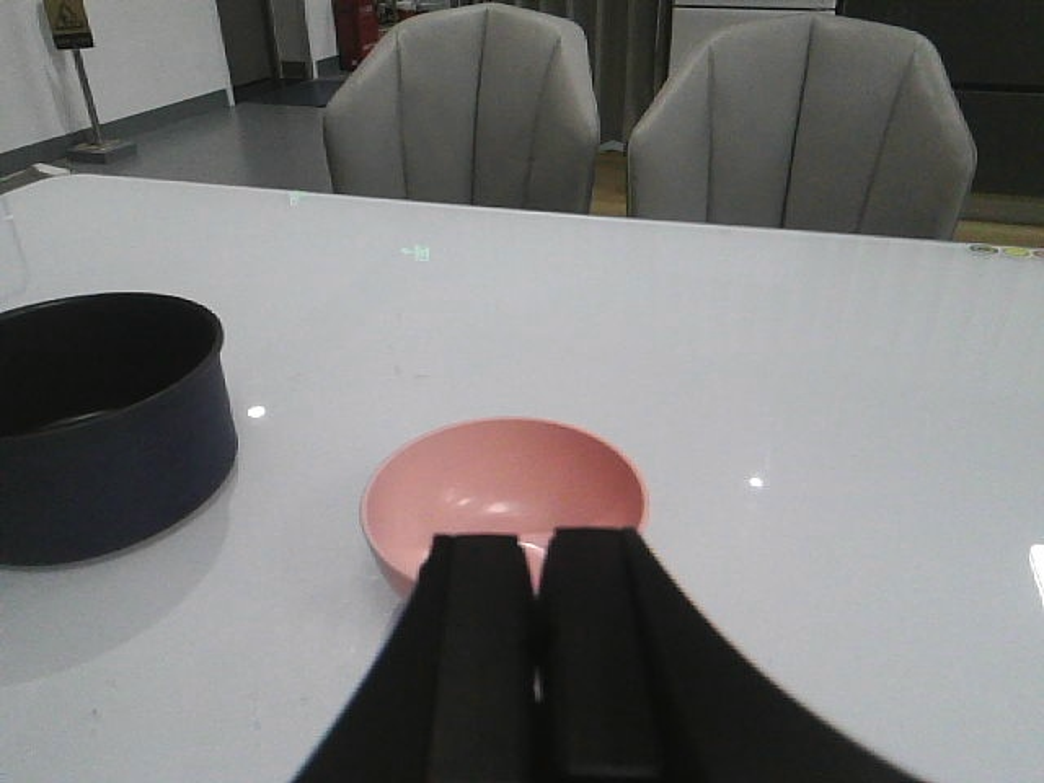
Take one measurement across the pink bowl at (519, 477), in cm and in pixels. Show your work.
Actual span ≈ 13.5 cm
Edge pixels: (361, 514), (645, 489)
Apparent span = √((645 − 361)² + (514 − 489)²) = 285 px
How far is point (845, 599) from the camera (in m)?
0.40
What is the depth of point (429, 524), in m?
0.41
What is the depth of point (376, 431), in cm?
53.3
